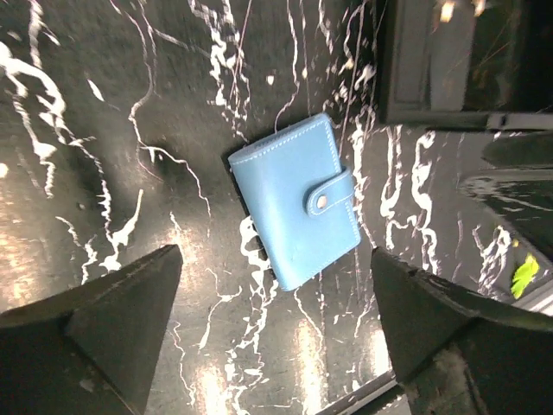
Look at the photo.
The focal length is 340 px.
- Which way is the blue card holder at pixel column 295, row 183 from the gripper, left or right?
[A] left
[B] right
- [B]
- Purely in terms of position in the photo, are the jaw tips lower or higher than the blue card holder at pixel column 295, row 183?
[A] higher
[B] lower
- [B]
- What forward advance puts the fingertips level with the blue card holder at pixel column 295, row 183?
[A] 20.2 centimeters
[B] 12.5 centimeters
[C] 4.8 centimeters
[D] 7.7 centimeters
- [D]
